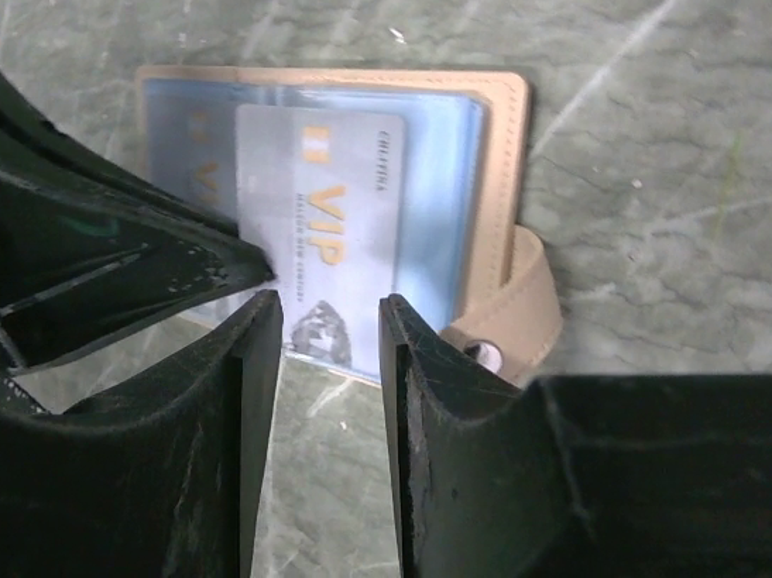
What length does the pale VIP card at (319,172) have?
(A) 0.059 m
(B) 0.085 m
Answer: B
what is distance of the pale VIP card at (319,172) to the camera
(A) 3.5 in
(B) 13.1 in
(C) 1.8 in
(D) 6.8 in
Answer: D
